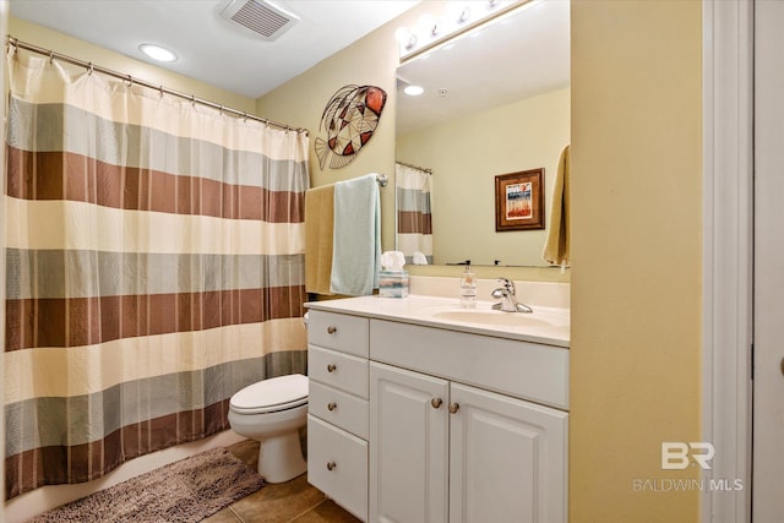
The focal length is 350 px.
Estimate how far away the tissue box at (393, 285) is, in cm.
166.2
